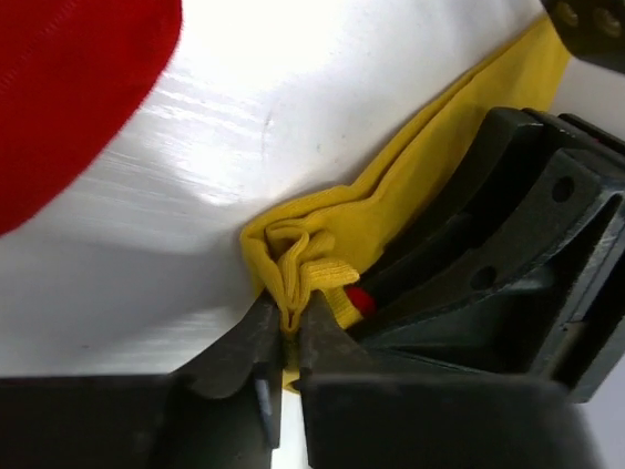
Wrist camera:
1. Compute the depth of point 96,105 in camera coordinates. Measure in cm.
approx. 8.6 cm
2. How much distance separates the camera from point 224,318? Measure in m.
approx. 0.150 m
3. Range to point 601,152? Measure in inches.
approx. 5.0 in
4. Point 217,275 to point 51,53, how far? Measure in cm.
approx. 7.8 cm
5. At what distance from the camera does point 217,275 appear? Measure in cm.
approx. 13.9 cm
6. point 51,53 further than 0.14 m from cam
no
